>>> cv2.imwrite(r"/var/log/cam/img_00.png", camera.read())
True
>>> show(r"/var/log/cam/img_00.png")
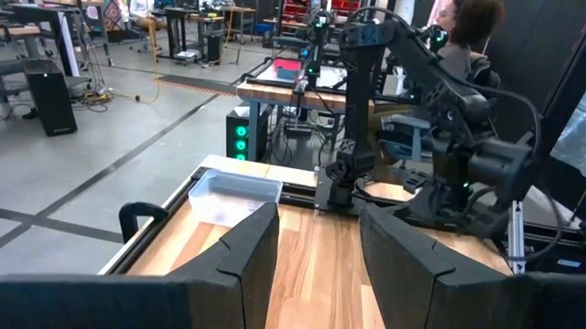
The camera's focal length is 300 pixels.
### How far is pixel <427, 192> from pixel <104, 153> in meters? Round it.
Around 2.8 m

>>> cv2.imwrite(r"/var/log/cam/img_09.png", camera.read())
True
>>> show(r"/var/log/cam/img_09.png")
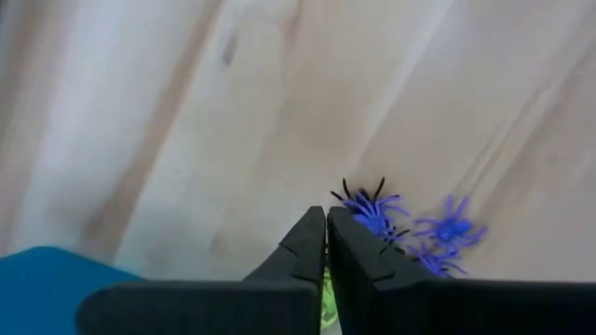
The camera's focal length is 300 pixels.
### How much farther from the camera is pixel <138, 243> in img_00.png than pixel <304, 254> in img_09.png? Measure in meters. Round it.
0.5 m

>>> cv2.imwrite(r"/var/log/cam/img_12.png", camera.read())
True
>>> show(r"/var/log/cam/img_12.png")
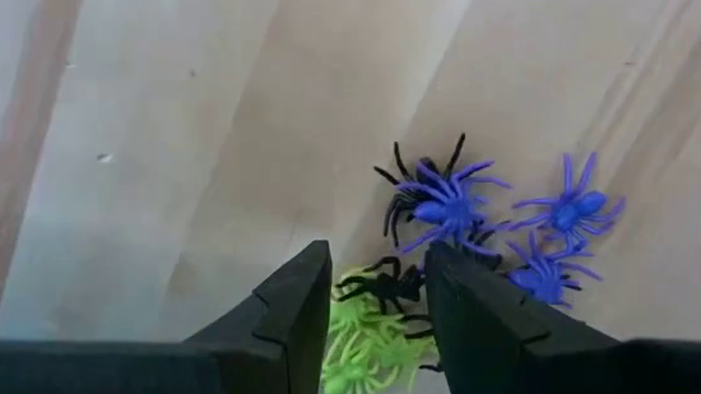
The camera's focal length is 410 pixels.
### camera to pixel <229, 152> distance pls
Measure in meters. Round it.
Around 0.1 m

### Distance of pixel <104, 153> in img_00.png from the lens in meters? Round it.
Around 2.6 m

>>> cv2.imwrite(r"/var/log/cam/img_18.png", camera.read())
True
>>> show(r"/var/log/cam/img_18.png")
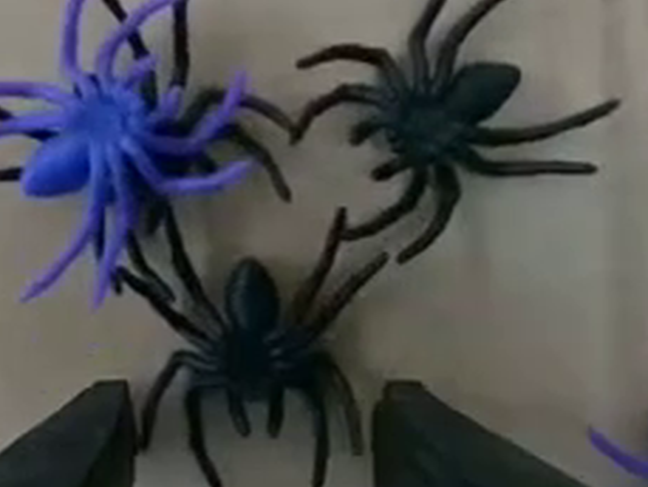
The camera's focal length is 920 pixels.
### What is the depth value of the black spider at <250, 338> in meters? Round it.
Around 0.1 m

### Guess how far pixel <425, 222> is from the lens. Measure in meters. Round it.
Around 0.1 m

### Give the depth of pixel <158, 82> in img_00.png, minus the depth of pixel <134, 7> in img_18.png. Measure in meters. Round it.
4.5 m

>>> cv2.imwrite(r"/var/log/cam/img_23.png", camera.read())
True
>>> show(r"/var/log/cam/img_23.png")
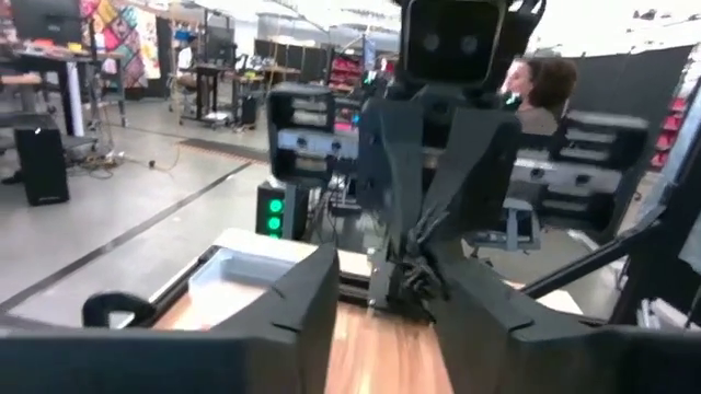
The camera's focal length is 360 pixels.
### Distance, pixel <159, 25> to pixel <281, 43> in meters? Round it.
Around 1.8 m

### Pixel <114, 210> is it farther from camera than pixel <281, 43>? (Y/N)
N

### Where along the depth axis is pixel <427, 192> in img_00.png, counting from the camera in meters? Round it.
Around 0.5 m

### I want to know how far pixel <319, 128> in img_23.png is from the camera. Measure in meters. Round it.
Around 0.2 m

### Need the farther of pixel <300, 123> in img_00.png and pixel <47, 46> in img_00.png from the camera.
Pixel <47, 46> in img_00.png

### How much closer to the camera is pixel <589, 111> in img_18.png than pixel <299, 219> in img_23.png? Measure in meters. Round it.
2.0 m

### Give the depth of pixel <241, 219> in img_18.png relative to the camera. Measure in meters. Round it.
Around 0.1 m

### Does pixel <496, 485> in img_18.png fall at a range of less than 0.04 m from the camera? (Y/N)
N

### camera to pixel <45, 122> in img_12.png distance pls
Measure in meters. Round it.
Around 0.1 m

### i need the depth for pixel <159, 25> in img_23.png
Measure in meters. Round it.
Around 5.1 m

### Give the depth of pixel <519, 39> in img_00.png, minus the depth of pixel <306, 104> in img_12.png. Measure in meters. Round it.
3.0 m

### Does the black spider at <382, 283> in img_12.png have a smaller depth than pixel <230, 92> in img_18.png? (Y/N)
N

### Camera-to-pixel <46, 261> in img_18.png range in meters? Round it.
Around 0.1 m

